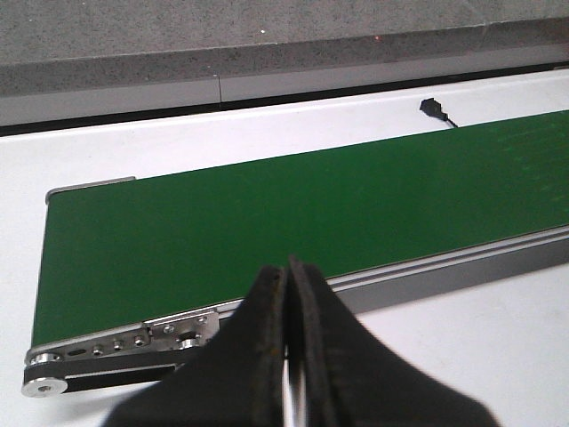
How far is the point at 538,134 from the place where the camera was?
1.564 feet

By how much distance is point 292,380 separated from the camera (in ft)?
0.36

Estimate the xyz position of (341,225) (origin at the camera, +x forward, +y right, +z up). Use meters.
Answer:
(0.383, 0.050, -0.028)

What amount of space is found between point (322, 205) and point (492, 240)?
0.15 meters

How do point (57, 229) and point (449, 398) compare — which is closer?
point (449, 398)

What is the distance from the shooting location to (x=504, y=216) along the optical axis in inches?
15.51

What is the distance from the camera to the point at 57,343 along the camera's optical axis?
301mm

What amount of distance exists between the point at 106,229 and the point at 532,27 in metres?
0.62

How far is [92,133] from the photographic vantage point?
22.18 inches

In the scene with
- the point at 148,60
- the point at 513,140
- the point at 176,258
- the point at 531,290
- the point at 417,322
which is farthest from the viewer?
the point at 148,60

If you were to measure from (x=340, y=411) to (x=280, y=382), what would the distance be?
17 mm

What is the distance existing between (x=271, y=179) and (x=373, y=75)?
294mm

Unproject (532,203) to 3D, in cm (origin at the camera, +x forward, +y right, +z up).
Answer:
(40.6, 22.9, -0.9)

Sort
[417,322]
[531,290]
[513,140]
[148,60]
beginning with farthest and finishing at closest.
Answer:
[148,60] → [513,140] → [531,290] → [417,322]

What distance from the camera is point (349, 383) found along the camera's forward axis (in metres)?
0.06

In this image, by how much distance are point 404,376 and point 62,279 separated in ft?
1.09

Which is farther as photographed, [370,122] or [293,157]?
[370,122]

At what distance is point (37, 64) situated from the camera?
500mm

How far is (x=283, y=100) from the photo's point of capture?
2.044ft

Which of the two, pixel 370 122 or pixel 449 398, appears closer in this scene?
pixel 449 398

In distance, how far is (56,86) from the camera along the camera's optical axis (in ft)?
1.73

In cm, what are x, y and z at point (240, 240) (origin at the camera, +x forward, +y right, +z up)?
(36.9, -3.8, -4.0)

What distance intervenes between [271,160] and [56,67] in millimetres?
283
